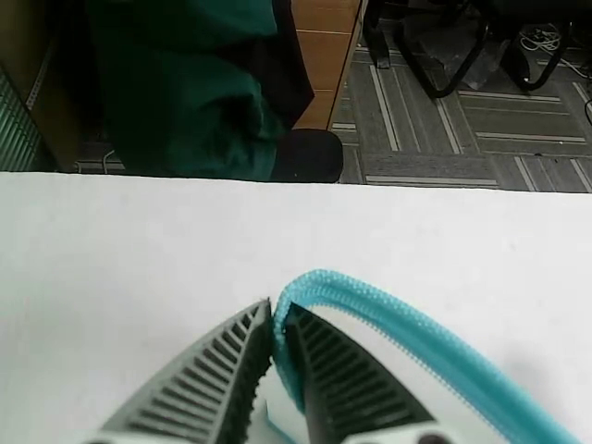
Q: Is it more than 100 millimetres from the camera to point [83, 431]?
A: Yes.
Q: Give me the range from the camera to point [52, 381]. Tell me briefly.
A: The depth is 265 millimetres.
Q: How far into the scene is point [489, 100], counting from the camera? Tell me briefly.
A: Point [489, 100] sits about 1699 millimetres away.
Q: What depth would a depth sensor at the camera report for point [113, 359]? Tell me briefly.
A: Roughly 276 millimetres from the viewpoint.
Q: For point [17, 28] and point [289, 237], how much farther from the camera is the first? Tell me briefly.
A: About 576 millimetres further away.
